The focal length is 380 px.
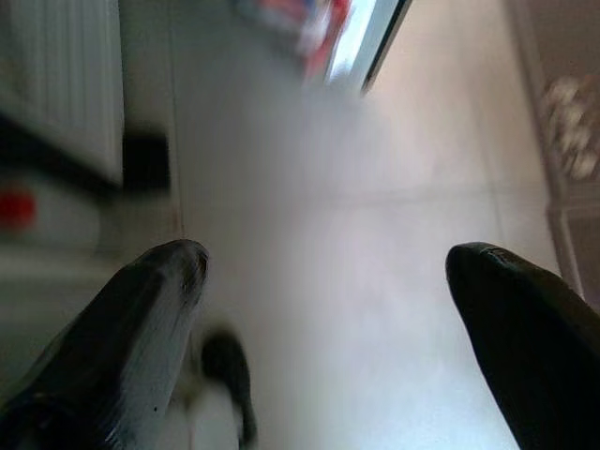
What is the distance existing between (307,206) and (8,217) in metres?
0.453

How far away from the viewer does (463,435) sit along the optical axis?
2.143 feet

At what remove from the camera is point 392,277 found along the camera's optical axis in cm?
69.1

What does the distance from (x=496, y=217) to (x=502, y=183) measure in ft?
0.228

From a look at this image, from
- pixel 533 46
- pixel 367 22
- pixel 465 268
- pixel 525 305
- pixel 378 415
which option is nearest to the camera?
pixel 525 305

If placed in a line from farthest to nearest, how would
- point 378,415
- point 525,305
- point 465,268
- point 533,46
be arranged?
point 533,46, point 378,415, point 465,268, point 525,305

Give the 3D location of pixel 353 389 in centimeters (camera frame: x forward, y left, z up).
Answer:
(66.4, -9.8, -30.0)

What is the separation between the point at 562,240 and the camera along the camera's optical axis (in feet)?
2.327

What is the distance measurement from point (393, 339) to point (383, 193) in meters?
0.271

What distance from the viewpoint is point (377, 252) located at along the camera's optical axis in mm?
698

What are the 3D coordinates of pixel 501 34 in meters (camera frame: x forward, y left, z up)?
(0.782, -0.429, 0.396)

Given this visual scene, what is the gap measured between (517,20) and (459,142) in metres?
0.313

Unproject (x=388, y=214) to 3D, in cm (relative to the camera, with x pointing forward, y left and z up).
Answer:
(71.0, -17.1, 1.3)

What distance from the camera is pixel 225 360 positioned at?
657 millimetres

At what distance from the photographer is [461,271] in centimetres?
9.5

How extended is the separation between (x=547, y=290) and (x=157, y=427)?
8.0 centimetres

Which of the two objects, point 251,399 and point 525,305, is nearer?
point 525,305

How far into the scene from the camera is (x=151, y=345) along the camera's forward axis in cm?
6.7

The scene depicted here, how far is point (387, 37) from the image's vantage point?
0.552 m

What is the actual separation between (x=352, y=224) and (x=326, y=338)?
215 millimetres

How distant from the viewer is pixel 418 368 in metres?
0.668

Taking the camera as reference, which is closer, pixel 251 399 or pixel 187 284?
pixel 187 284

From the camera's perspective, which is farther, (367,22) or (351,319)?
(351,319)
